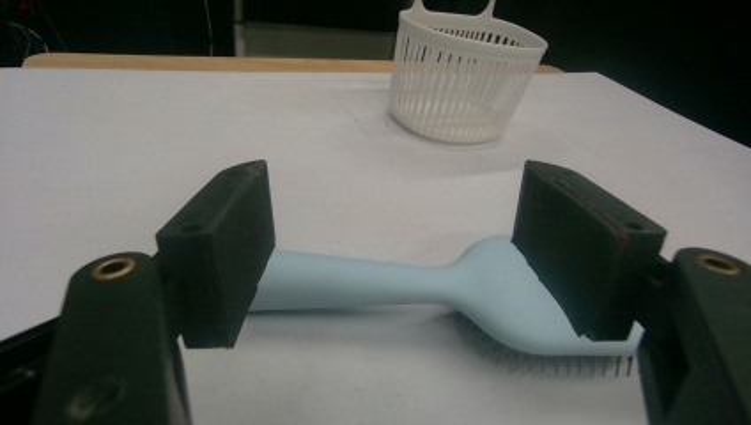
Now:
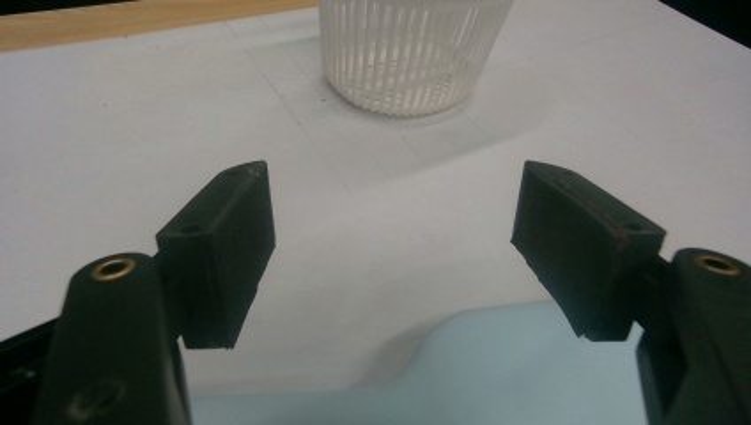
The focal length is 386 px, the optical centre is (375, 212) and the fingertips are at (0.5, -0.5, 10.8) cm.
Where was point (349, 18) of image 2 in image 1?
[415, 76]
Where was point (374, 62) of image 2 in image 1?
[429, 108]
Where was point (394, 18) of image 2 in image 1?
[447, 79]
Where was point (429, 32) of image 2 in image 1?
[469, 94]
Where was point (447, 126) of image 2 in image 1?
[482, 153]
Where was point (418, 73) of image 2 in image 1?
[460, 119]
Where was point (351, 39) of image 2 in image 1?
[415, 89]
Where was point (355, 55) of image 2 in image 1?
[416, 101]
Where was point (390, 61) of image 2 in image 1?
[440, 109]
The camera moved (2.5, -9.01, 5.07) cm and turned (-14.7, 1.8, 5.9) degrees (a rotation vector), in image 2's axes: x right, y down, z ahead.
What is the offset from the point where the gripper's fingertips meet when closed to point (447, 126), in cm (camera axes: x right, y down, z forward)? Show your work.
In image 1: (482, 153)
Lens distortion: small
With the camera's turn undone = (482, 153) rotated by (14.7, -1.8, -5.9) degrees = (465, 35)
Disparity in y = 35 − 126 = -91 px
Pixels from centre = 35 − 212 = -177 px
Depth = (focal length × move down − pixels from centre × move ahead) ÷ disparity = (386 × (-9.01) − (-177) × 5.07) ÷ (-91) = (-3477.86 − (-897.39)) ÷ (-91) = -2580.47 ÷ (-91) = 28.4 cm
Right of the camera = (x − centre x) × depth ÷ focal length = (447 − 375) × 28.4 ÷ 386 = 5.3 cm
Down from the camera = (y − centre y) × depth ÷ focal length = (126 − 212) × 28.4 ÷ 386 = -6.3 cm
Offset = (right, down, depth) − fingertips = (5.3, -6.3, 28.4) − (0.5, -0.5, 10.8) = (4.8, -5.8, 17.6) cm
Between the fingers? no
